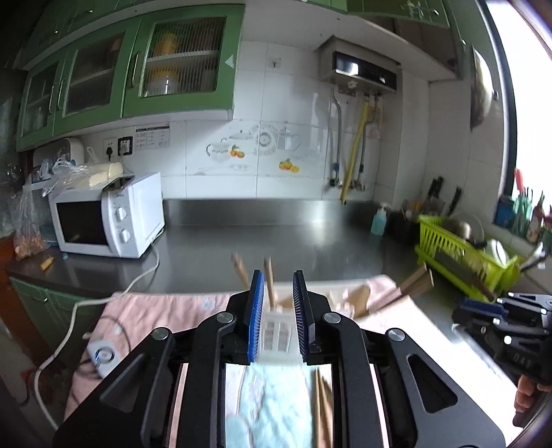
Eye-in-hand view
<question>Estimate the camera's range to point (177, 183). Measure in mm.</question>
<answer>882</answer>
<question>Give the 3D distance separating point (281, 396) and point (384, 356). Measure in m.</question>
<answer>0.300</answer>
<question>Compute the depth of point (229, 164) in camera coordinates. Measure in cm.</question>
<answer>91.0</answer>
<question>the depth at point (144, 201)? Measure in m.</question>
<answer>0.633</answer>
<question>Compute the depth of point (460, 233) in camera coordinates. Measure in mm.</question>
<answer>568</answer>
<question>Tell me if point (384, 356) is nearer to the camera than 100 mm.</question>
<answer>yes</answer>
